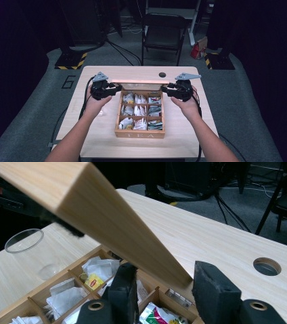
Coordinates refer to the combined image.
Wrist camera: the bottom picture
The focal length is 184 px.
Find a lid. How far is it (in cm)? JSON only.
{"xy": [110, 208], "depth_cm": 4.9}
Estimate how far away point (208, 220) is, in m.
0.489
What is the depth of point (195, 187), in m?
1.722
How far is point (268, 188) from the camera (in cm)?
181.6
